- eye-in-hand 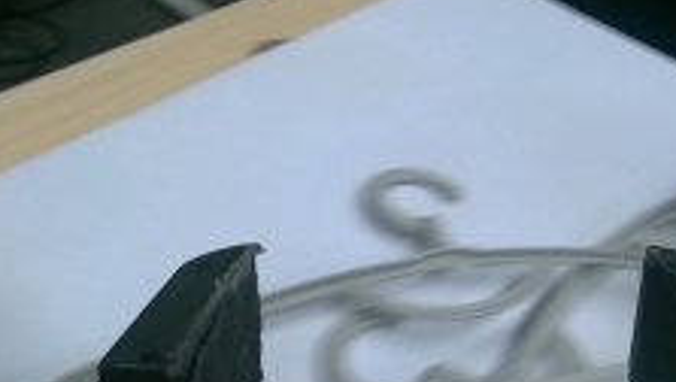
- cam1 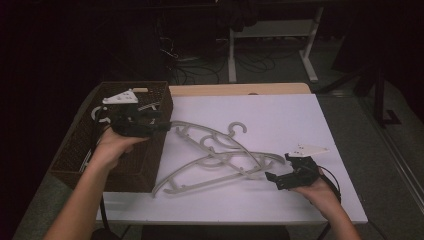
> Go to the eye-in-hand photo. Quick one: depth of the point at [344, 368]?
31.8 centimeters.
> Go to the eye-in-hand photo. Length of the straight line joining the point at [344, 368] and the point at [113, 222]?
That's roughly 15.8 centimeters.
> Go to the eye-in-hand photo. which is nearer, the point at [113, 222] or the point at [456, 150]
The point at [113, 222], by the look of it.
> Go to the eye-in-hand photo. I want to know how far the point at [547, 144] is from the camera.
About 47.2 centimeters.
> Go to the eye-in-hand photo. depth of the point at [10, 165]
Maybe 43.4 centimeters.
